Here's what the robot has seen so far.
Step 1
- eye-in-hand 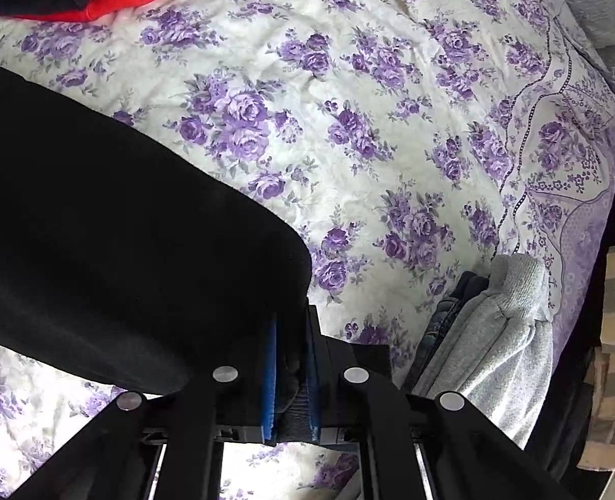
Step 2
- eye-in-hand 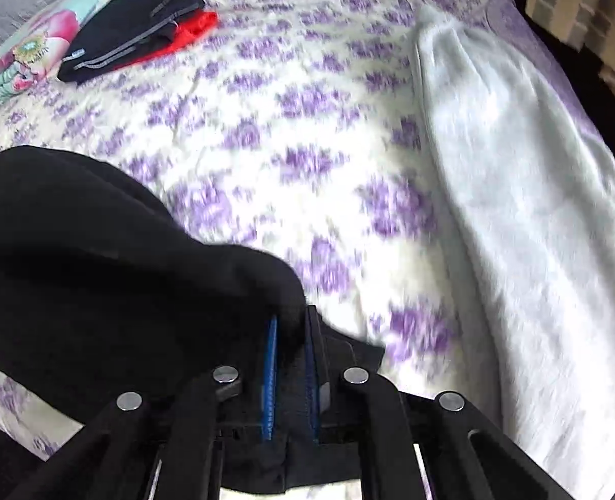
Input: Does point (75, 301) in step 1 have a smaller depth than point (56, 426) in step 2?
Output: yes
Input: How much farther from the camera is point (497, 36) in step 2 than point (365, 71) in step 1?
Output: 15 centimetres
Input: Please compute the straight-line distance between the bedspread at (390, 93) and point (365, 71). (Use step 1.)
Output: 3 centimetres
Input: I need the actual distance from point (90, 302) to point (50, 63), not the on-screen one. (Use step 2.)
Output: 66 centimetres
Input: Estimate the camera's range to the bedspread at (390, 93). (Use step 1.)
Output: 24 centimetres
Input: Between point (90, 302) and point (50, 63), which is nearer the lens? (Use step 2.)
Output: point (90, 302)
